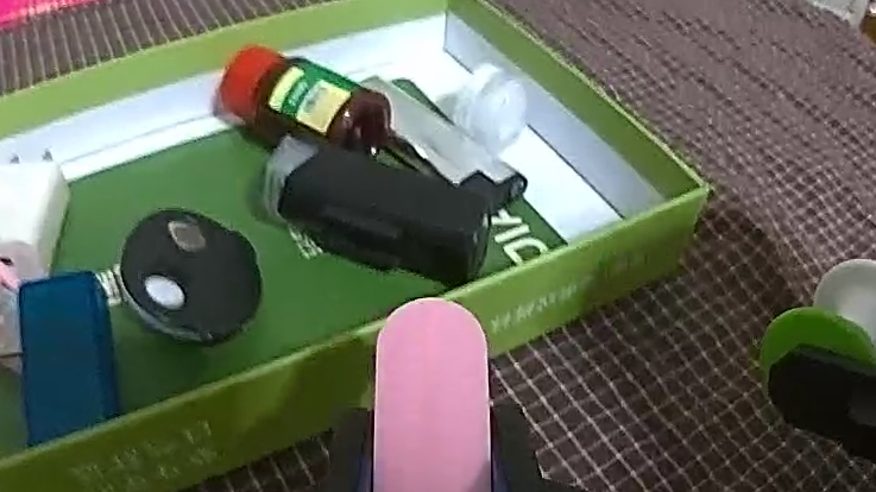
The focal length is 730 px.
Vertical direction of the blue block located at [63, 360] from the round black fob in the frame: down
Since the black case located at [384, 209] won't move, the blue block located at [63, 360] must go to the right in the image to meet it.
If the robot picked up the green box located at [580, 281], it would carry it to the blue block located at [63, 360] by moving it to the left in the frame.
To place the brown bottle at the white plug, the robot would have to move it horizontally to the left in the image.
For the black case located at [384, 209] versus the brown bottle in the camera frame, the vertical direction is down.
